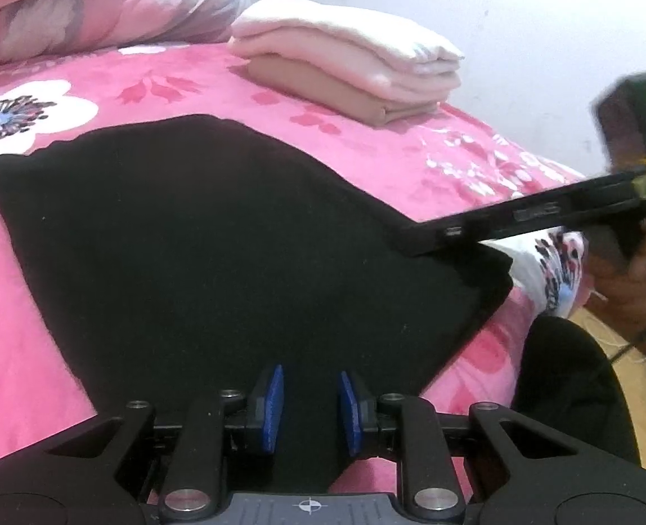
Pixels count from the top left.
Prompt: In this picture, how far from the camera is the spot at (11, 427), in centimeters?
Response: 11.2 centimeters

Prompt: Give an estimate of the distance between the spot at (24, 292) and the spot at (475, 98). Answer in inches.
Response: 61.9 inches

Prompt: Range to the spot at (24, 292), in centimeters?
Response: 16.4 centimeters

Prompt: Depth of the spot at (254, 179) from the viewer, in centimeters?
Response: 25.7 centimeters

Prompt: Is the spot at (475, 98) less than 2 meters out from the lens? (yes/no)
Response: yes

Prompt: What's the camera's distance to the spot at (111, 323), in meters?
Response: 0.157 meters

